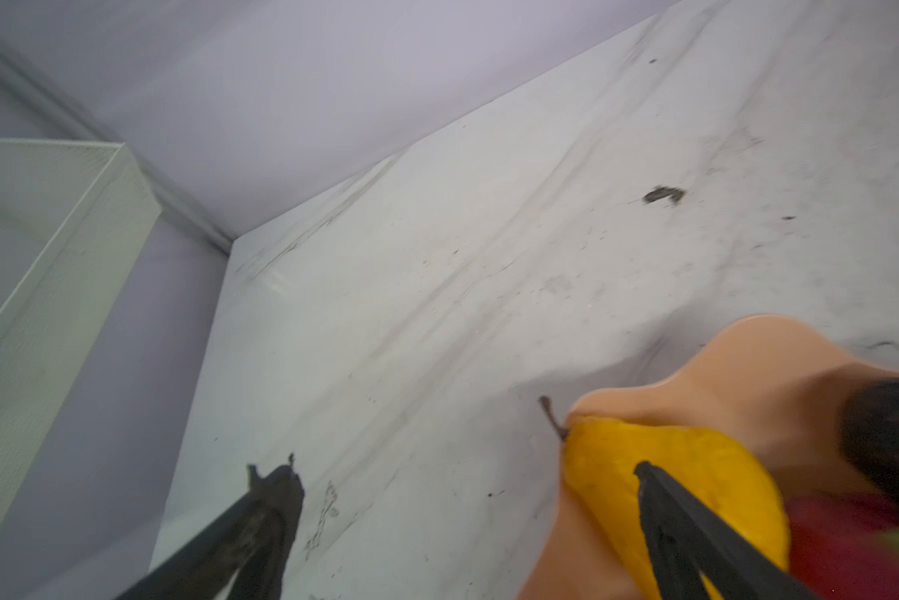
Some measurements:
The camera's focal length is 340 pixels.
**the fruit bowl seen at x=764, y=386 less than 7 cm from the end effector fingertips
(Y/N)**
N

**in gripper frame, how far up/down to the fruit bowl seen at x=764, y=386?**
down: 2.3 cm

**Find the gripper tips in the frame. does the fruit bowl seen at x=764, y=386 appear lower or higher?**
higher

